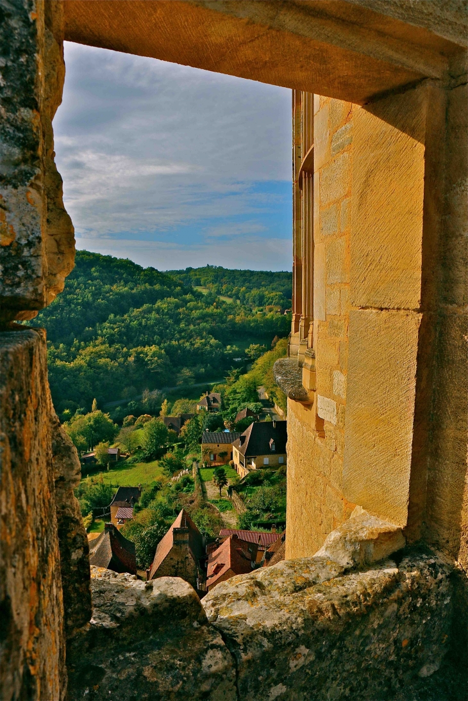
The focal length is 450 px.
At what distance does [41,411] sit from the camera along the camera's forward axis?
948mm

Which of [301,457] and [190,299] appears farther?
[190,299]

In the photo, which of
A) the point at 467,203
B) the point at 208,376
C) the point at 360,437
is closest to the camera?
the point at 467,203

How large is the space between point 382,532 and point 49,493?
52.4 inches

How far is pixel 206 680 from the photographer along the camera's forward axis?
3.96ft

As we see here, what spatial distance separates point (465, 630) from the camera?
1705 millimetres

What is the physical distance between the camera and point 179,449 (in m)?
41.6

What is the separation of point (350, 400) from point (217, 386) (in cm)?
5755

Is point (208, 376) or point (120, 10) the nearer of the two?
point (120, 10)

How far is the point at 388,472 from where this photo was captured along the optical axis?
190 centimetres

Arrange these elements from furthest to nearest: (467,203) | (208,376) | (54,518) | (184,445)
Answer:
(208,376)
(184,445)
(467,203)
(54,518)

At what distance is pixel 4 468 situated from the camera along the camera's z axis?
0.69 meters

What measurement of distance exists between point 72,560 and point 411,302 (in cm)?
143

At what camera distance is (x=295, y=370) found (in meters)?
3.53

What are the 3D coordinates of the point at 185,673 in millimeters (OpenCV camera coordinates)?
(-128, 856, 1192)

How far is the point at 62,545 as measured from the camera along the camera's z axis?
3.90 feet

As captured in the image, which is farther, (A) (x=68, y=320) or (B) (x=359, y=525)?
(A) (x=68, y=320)

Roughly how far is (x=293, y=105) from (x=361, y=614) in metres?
3.68

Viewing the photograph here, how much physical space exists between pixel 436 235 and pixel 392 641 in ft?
4.88

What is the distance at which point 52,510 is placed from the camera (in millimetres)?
1037

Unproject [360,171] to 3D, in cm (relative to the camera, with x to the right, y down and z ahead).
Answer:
(55, -78, 197)

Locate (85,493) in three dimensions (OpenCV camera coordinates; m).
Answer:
(-10.70, 10.31, 32.47)

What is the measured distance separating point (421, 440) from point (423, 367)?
29cm
